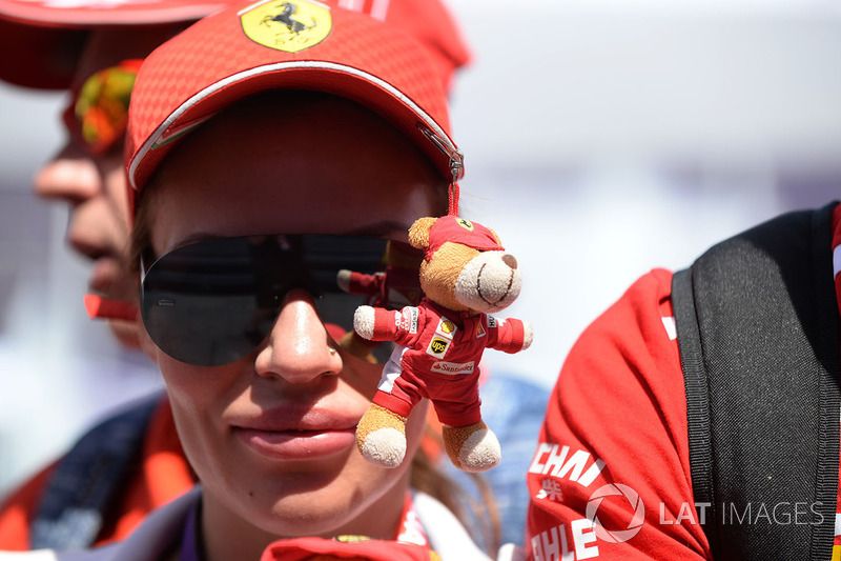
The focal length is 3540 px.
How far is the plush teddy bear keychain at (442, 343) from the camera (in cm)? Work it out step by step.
Opposite edges: (453, 214), (454, 465)
Actual size ≈ 10.7 cm
Apparent size = √((454 − 453)² + (465 − 214)²) = 251 px
Distance from the camera = focal length × actual size ÷ apparent size = 3540 × 10.7 ÷ 251 = 150.9 cm
